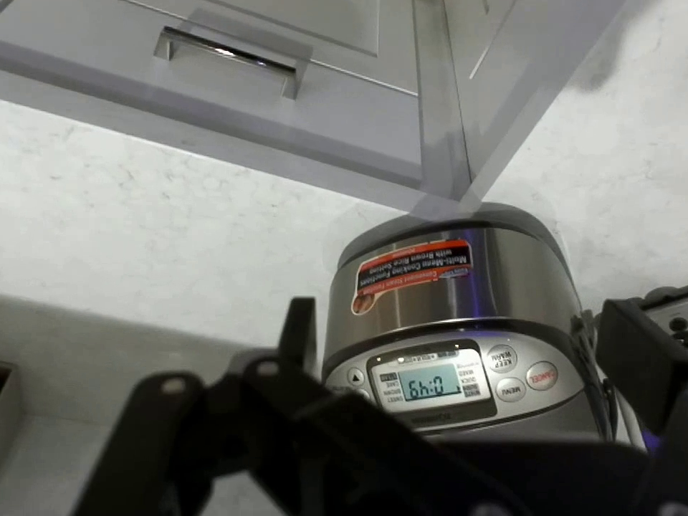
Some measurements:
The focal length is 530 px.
If I'm looking through this camera, how far away is the point at (205,138)?
(A) 206 millimeters (B) 43 millimeters (C) 454 millimeters (D) 94 millimeters
Answer: (C)
How do the point at (117,52) and the point at (56,475) compare, which is closer to the camera?
(A) the point at (56,475) (B) the point at (117,52)
Answer: (B)
Give me the range from the camera to the point at (371,163).
(A) 525 millimeters (B) 928 millimeters (C) 297 millimeters
Answer: (A)
Guess how far the point at (565,87) is from the lens.
(A) 189 millimeters (B) 94 millimeters (C) 381 millimeters (D) 46 millimeters
Answer: (C)
At what distance from the camera does the point at (635,65) appear?
(A) 174 millimeters (B) 757 millimeters (C) 84 millimeters (D) 363 millimeters
Answer: (D)
In this picture, how far from the camera is the point at (44,178)?
(A) 468 millimeters (B) 323 millimeters
Answer: (A)
Using depth, how far is the point at (44,178) from the point at (205,138)?
(A) 40 millimeters (B) 148 millimeters (C) 77 millimeters (D) 21 millimeters
Answer: (B)
